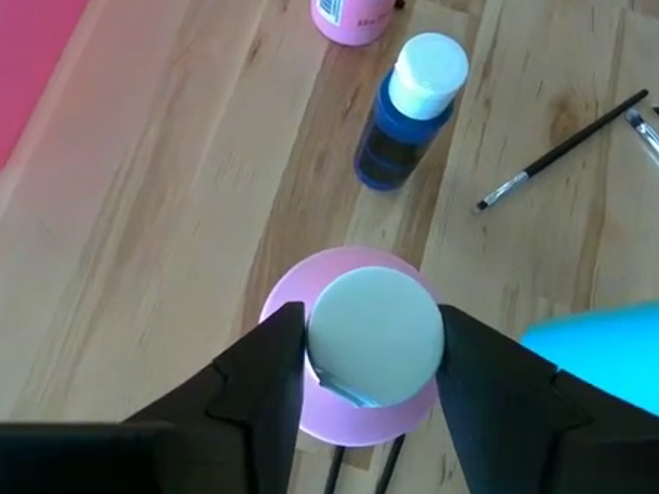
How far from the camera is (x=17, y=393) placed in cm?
23.2

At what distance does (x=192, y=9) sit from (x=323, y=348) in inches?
10.79

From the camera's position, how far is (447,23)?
1.009ft

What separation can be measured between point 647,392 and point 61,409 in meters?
0.250

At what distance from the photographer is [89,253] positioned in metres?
0.252

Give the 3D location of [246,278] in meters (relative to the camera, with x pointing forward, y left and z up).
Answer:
(0.256, 0.044, -0.017)

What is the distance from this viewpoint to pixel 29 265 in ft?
0.812

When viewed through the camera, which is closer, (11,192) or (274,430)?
(274,430)

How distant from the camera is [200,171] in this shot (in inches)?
10.57

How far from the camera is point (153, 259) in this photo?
254 millimetres

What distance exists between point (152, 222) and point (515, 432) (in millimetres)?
230

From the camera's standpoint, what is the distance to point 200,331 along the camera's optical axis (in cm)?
24.7

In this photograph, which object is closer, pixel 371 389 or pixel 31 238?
pixel 371 389

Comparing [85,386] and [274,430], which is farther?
[85,386]

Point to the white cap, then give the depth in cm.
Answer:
[375, 334], 9.1 cm

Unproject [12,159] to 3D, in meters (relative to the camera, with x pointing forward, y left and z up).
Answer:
(0.260, 0.173, 0.048)

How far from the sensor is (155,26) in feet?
0.946

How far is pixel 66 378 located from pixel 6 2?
18.1 cm
